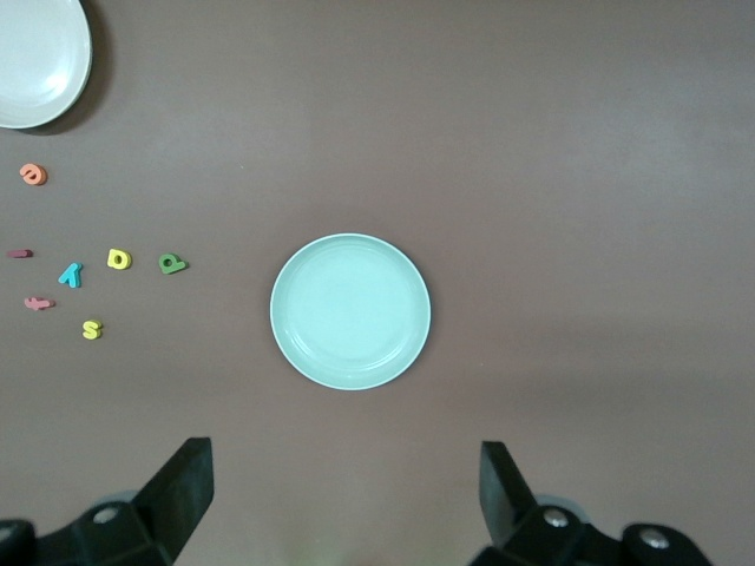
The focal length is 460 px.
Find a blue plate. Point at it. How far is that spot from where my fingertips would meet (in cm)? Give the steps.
Where the fingertips would meet: pixel (350, 451), depth ≈ 16.4 cm
Blue plate: pixel (349, 303), depth ≈ 58.4 cm
Forward = object depth − fingertip depth = 58.4 − 16.4 = 42.0 cm
Right of the fingertips ≈ -2.8 cm
Down from the fingertips ≈ -3.6 cm
Straight-line distance = √(forward² + right² + down²) = √(42.0² + (-2.8)² + (-3.6)²) = 42.2 cm
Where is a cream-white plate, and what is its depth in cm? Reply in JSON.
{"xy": [45, 38], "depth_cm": 54.3}
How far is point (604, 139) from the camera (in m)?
0.543
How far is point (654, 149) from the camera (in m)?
0.542
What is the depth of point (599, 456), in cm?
61.0
